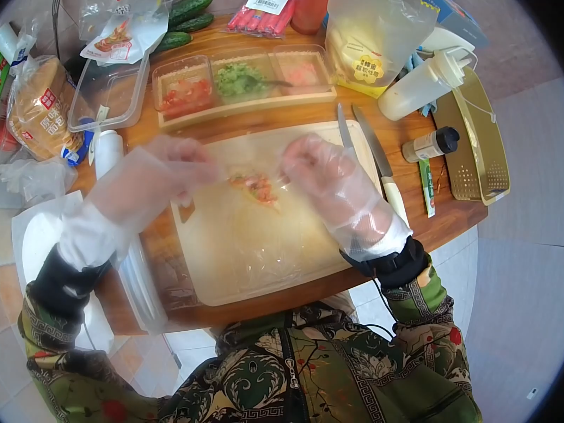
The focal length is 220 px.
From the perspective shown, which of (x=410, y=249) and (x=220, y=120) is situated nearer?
(x=410, y=249)

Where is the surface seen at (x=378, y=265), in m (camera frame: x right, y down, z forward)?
(0.120, 0.065, 0.242)

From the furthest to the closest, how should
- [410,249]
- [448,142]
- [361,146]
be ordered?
[361,146]
[448,142]
[410,249]

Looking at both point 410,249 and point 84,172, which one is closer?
point 410,249

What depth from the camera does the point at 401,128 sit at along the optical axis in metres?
0.366

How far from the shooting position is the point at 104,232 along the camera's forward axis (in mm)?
144

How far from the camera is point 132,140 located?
0.282 meters

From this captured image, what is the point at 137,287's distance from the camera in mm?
246

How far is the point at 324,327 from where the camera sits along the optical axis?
323mm

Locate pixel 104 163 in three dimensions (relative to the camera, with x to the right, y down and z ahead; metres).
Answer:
(-0.255, -0.073, 0.230)

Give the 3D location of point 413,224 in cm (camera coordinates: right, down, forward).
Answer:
(26.3, 2.3, 37.3)

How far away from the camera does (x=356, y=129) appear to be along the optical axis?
0.342m

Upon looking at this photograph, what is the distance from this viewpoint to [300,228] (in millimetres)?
327

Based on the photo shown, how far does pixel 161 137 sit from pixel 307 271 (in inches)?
10.69

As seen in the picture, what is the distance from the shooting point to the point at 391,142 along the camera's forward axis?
0.362m

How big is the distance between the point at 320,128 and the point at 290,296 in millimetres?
270

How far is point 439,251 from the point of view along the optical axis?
125.1cm

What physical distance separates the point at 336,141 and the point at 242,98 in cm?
16.5

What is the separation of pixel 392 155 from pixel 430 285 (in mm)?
242

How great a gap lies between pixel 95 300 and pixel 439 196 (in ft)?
2.260

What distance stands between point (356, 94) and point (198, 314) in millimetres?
475

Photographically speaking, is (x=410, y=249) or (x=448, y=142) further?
(x=448, y=142)

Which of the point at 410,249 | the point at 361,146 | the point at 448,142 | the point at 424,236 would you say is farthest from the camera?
the point at 424,236
